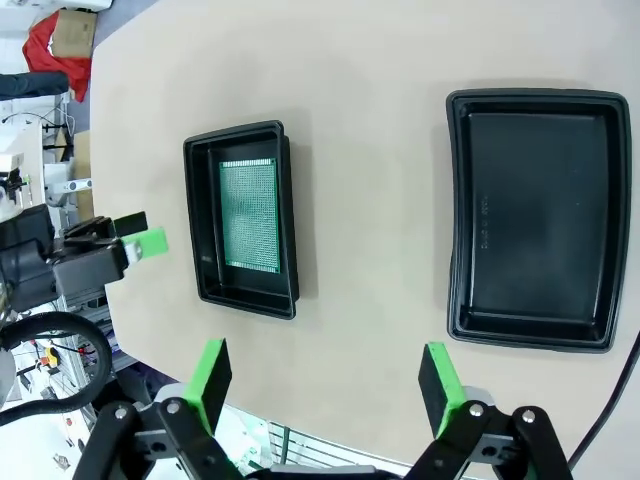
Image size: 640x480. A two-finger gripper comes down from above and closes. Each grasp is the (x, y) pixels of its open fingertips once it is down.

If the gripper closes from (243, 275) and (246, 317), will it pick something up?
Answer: Yes

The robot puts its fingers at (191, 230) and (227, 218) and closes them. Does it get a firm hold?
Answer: Yes

